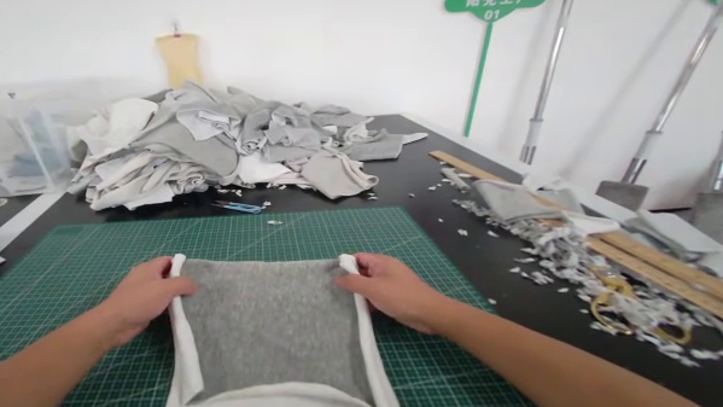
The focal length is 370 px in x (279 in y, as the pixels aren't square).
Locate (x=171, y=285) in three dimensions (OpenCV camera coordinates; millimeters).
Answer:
(-191, 113, 354)

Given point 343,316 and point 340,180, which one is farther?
point 340,180

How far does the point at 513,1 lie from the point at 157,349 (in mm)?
1555

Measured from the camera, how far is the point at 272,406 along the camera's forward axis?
1.050 ft

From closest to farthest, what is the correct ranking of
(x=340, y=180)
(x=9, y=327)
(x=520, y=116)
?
(x=9, y=327), (x=340, y=180), (x=520, y=116)

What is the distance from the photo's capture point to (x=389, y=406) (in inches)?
12.77

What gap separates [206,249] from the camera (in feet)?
1.76

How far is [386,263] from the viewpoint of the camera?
0.42m

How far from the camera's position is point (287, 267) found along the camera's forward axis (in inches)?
16.90

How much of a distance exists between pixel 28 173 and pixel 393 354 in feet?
3.22

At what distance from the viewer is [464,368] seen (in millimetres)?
398

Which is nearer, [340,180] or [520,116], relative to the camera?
[340,180]

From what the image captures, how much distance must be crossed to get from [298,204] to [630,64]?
1.48m

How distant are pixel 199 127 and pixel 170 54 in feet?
1.98

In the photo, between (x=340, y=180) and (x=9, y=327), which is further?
(x=340, y=180)

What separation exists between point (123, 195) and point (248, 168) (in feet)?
0.86

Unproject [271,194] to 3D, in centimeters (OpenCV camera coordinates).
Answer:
(-18.4, -2.3, 75.0)

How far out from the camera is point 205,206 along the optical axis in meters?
0.71

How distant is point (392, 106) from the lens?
140.1 centimetres

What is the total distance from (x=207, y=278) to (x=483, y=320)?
274 millimetres

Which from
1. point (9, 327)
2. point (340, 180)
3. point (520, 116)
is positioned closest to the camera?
point (9, 327)

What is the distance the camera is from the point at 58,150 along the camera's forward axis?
0.71m

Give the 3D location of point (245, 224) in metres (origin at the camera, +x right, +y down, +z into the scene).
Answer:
(-0.195, 0.049, 0.608)
